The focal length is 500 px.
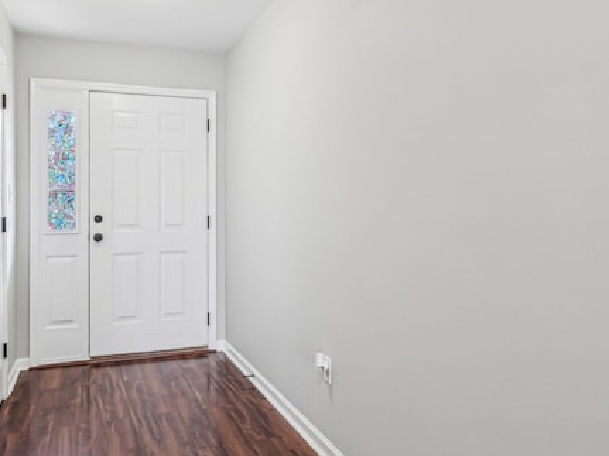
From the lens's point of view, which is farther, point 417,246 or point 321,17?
point 321,17

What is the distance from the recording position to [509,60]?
4.58 feet

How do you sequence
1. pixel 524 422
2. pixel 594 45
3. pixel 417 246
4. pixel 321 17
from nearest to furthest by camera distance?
1. pixel 594 45
2. pixel 524 422
3. pixel 417 246
4. pixel 321 17

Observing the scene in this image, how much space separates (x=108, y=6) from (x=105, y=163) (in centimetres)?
123

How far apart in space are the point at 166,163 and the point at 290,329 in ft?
6.29

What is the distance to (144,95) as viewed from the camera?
3970 mm

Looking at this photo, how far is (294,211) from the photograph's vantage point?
2.85m

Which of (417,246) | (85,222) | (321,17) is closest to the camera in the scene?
(417,246)

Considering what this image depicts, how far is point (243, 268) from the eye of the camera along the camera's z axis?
3.79 metres

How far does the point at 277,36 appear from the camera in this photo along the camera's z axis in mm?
3059

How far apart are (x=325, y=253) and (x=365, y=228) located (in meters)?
0.41

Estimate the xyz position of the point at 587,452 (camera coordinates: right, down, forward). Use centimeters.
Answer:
(66, 52, 123)

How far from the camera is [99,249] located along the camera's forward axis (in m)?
3.90

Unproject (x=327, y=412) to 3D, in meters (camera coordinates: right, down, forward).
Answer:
(0.11, 0.90, 2.48)

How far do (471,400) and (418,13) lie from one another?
1.31 meters

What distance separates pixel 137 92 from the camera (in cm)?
394

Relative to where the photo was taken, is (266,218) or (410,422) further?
(266,218)

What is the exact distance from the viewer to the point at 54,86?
3700 millimetres

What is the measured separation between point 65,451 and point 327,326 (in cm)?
143

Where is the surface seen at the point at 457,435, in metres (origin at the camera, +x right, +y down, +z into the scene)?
(0.48, 0.66, 1.64)

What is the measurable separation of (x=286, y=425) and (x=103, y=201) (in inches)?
88.5

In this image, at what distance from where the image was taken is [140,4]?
10.3ft

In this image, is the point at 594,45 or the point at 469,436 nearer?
the point at 594,45
